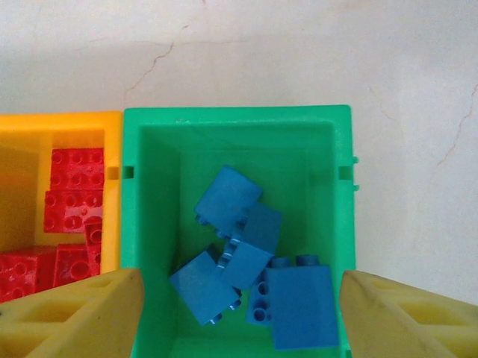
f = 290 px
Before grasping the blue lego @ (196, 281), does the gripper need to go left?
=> Yep.
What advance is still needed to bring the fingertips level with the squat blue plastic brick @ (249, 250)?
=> Roughly 5.5cm ahead of the tips.
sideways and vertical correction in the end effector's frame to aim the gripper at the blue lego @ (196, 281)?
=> It's 2.9cm left and 7.3cm down.
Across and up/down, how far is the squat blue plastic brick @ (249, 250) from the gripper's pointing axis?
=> Shift 0.5cm right and 3.2cm down.
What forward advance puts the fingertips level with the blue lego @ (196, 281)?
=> Something like 7.1cm.
